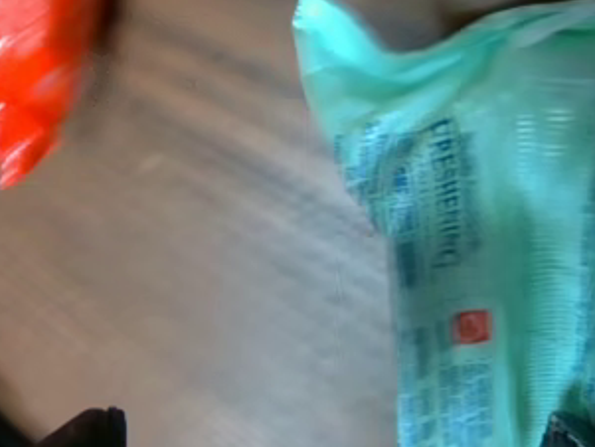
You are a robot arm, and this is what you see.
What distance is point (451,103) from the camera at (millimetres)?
82 millimetres
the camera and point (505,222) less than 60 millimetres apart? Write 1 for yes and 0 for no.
0
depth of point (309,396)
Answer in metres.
0.160 metres
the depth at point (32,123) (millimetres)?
129 millimetres
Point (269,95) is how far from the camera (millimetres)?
127 millimetres
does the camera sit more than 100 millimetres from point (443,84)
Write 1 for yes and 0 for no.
0
